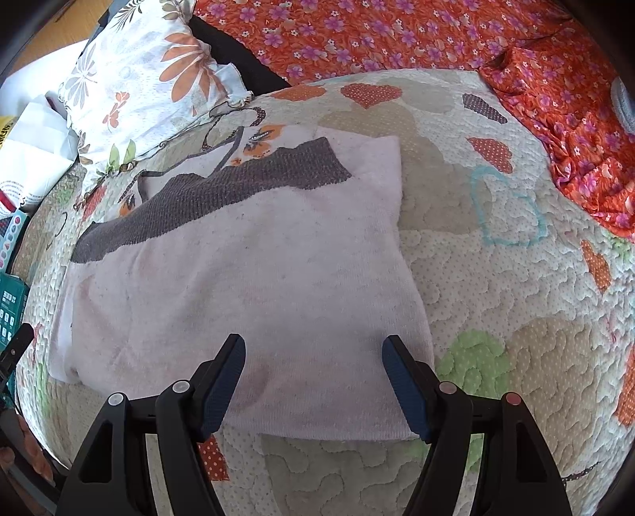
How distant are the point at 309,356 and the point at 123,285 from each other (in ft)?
0.54

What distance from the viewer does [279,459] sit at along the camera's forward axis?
0.370ft

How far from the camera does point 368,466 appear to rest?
0.336ft

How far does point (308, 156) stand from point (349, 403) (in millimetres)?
191

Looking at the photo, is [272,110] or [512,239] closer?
[512,239]

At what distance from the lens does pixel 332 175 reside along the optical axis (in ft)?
0.58

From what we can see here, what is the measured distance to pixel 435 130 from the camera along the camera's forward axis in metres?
0.21

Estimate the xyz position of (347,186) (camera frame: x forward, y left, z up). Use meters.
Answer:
(0.167, -0.024, 0.062)

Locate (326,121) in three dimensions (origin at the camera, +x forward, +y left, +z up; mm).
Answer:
(247, -15, 179)

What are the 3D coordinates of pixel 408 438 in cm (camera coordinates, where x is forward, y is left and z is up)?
(10.3, -5.2, -8.9)

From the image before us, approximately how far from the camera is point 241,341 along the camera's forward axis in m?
0.11

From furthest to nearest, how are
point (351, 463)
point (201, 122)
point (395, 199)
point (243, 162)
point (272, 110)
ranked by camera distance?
point (201, 122)
point (272, 110)
point (243, 162)
point (395, 199)
point (351, 463)

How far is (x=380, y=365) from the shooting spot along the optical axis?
11.6 cm

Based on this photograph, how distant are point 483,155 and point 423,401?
25.7 cm

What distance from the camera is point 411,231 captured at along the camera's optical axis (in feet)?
0.57

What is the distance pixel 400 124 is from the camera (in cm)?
22.4

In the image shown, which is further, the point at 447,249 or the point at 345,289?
the point at 447,249

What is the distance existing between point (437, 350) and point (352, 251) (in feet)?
0.26

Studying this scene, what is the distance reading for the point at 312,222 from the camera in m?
0.15

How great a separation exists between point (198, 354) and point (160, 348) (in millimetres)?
34

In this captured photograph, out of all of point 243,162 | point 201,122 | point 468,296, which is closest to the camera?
point 468,296

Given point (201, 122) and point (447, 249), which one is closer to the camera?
point (447, 249)

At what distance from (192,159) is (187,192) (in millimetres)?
123
